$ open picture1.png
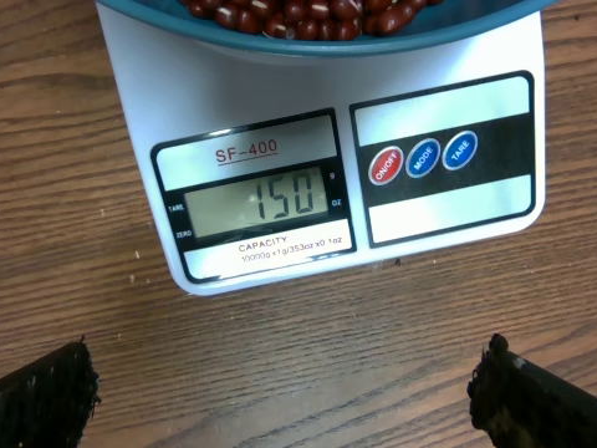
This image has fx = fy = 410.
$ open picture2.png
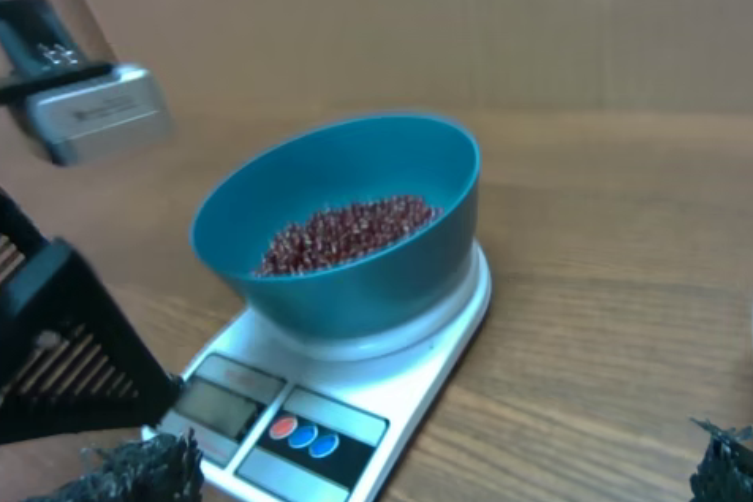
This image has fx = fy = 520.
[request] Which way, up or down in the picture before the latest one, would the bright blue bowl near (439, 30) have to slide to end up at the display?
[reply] down
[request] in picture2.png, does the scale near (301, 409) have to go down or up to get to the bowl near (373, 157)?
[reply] up
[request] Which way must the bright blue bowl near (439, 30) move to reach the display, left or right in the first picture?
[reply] left
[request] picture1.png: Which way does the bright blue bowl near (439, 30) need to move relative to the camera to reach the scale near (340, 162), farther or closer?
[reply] farther
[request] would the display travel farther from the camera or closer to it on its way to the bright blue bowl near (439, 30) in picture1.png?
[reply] closer
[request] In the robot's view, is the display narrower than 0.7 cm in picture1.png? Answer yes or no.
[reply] no
